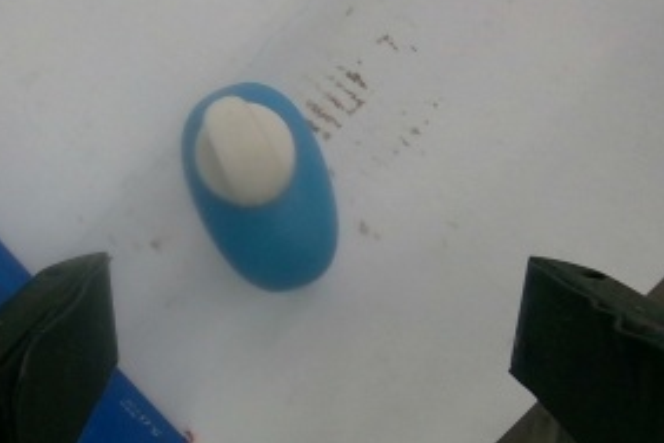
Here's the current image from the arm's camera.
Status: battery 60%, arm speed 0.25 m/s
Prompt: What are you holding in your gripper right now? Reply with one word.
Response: Nothing

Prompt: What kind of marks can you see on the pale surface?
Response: It has scattered brown smudges, some of them in short parallel streaks.

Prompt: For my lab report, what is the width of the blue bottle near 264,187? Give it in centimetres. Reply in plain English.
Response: The estimated width of the blue bottle near 264,187 is 4.9 centimeters.

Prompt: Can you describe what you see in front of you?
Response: I'm looking at a pale, whitish surface with a rounded blue object on it that has a white top. My two dark gripper fingers are open at the left and right edges of the view. Part of another blue item shows at the lower left.

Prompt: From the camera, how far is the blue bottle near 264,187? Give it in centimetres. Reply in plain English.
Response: Looking through the camera, the blue bottle near 264,187 is about 16.7 centimeters away.

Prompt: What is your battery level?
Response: 60%

